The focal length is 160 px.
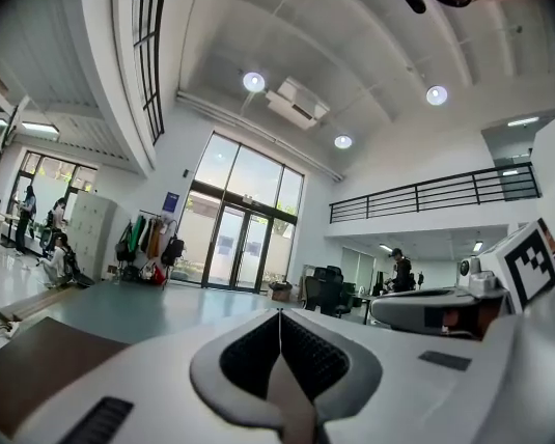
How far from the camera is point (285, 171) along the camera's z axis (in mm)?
5516

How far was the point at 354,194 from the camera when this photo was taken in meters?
5.137

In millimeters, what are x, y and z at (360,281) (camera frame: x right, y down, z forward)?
(3998, 2837, 6675)

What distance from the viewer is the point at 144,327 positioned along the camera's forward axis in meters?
1.271

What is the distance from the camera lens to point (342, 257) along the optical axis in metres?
6.101

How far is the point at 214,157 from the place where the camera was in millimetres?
4259

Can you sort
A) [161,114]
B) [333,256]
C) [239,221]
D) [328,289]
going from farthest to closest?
[333,256] → [239,221] → [161,114] → [328,289]

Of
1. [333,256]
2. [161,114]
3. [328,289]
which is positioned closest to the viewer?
[328,289]

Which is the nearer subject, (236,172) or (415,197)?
(415,197)

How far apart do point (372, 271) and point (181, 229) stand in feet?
28.518

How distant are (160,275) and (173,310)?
129.7cm

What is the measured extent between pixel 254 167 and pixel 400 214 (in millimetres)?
4467

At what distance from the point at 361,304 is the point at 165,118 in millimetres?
9241

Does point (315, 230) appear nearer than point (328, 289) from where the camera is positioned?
No

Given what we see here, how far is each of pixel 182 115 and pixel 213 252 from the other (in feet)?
13.048

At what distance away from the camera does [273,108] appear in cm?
397.4

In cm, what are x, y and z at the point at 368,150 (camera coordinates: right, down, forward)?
(324.9, -259.2, 492.8)

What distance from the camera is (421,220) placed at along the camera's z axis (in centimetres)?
295.2

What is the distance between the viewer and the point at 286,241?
5194 mm

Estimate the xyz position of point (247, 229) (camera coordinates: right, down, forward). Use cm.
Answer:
(-88.5, 22.5, 454.8)

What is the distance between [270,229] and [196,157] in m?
2.979

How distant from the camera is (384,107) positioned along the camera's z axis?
3742mm

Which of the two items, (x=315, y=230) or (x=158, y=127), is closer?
(x=158, y=127)
